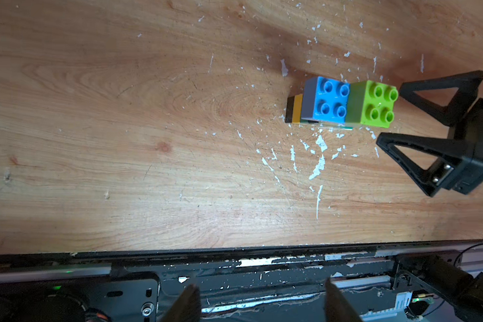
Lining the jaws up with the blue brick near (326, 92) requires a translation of 5.5 centimetres right and 5.7 centimetres up.
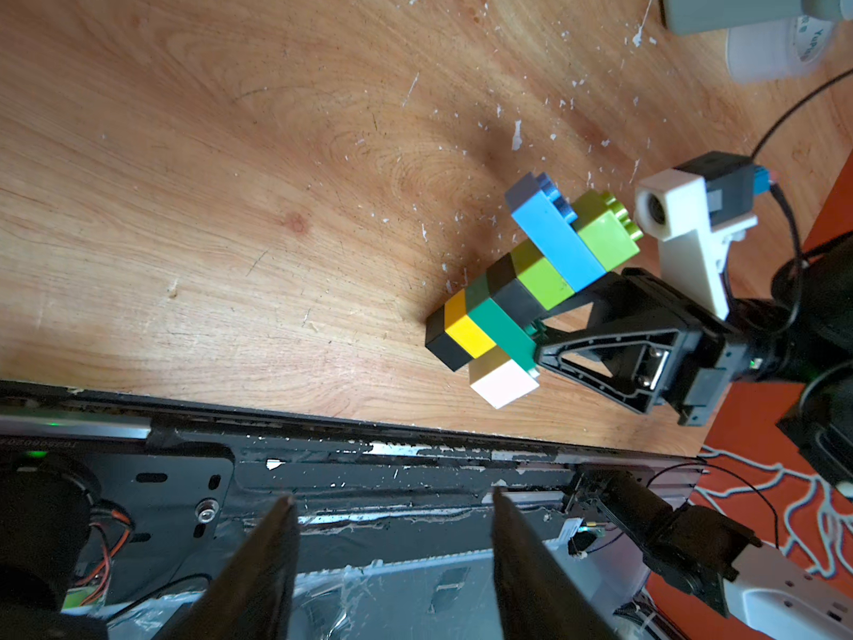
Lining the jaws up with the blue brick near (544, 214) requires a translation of 8.2 centimetres right and 4.5 centimetres up.
